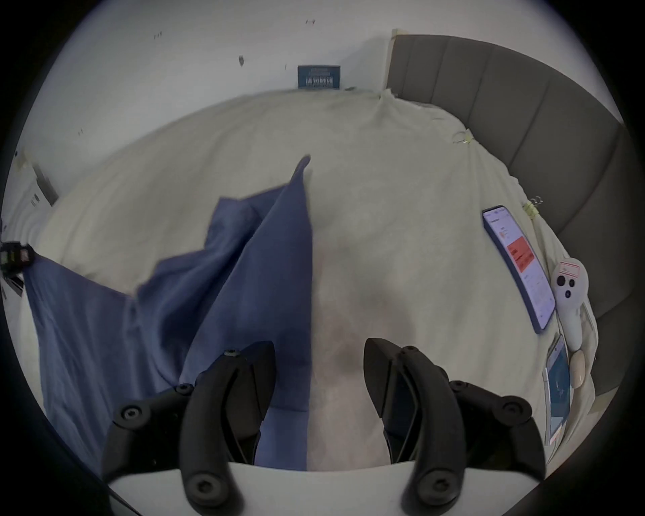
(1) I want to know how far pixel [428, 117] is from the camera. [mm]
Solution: 314 millimeters.
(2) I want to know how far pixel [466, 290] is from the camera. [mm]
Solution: 127 millimeters.
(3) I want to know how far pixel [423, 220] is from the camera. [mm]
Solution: 158 millimeters.
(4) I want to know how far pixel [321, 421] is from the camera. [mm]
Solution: 86 millimeters.
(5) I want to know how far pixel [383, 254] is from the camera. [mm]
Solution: 141 millimeters.
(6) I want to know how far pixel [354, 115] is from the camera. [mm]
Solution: 304 millimeters.
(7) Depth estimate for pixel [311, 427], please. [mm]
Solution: 84 millimeters.
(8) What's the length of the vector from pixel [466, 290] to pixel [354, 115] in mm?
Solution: 360 millimeters.
